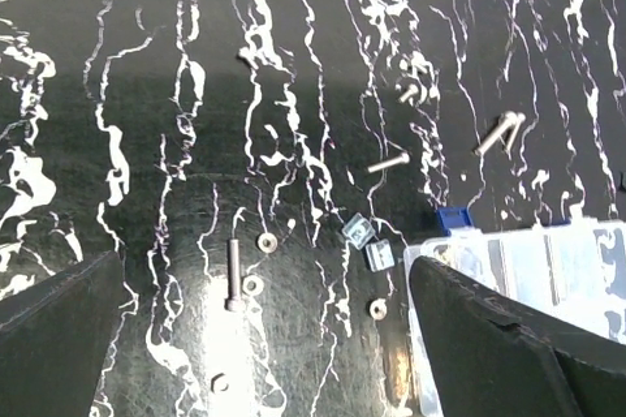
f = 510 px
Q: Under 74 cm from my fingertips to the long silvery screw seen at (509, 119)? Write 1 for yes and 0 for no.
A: 1
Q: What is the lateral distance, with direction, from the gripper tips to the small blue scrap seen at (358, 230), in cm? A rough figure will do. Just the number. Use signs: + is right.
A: 6
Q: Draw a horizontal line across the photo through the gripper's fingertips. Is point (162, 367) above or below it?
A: below
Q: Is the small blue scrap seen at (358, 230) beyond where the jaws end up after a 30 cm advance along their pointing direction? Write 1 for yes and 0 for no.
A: 0
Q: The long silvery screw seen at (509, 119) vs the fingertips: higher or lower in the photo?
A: higher
